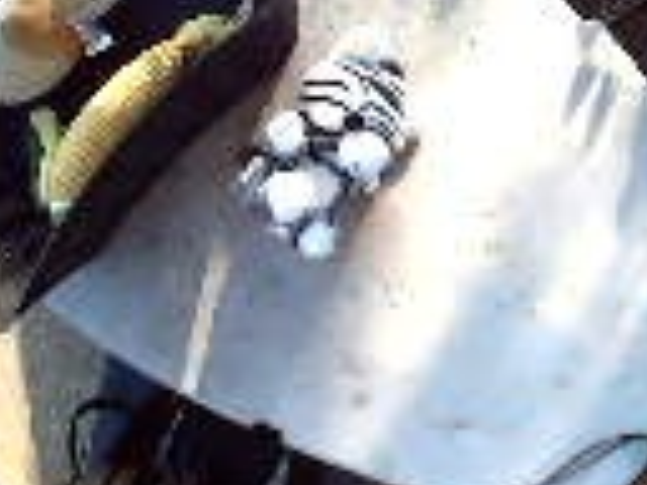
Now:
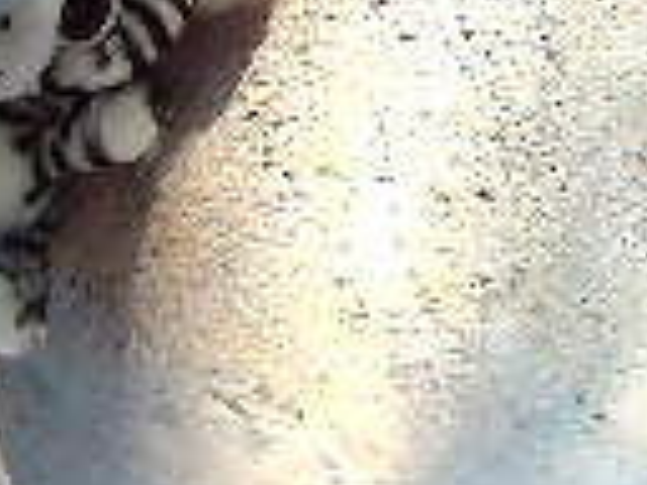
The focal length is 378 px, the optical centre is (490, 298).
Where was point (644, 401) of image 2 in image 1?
[555, 305]
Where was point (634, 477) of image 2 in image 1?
[552, 345]
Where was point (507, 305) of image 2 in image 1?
[493, 253]
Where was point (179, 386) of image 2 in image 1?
[362, 278]
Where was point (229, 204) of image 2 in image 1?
[398, 210]
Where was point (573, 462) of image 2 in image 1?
[520, 329]
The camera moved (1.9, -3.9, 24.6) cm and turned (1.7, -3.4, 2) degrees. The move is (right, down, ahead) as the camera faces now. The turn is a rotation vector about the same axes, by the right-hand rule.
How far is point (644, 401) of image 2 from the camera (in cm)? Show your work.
Match in image 1: (555, 305)
Lens distortion: too large to triangulate
Depth by eye: about 19.0 cm
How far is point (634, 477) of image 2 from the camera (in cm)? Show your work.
Match in image 1: (552, 345)
Lens distortion: too large to triangulate
Depth by eye: about 20.8 cm
